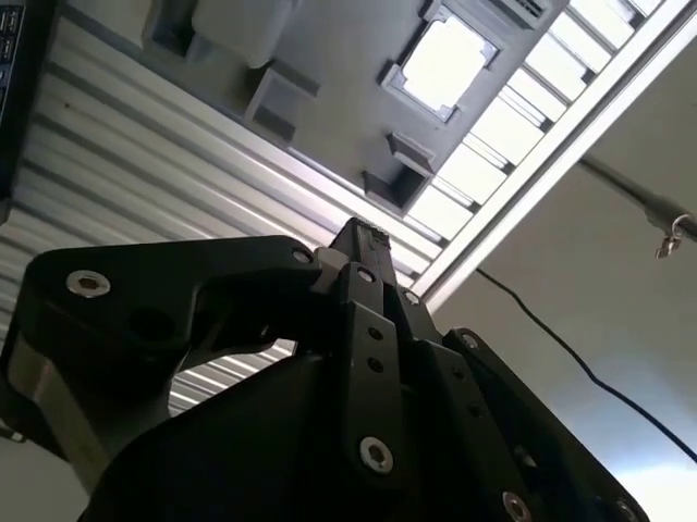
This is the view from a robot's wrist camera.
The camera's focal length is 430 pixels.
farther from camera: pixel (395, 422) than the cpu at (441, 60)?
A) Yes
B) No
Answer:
B
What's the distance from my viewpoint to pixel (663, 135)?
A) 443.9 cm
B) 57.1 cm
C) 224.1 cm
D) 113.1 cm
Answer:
D
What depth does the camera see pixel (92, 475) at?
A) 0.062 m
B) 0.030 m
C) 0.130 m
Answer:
A
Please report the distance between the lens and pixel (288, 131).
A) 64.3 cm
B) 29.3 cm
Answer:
B
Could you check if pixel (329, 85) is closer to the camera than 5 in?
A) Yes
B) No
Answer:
B
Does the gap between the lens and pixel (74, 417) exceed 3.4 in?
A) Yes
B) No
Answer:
B
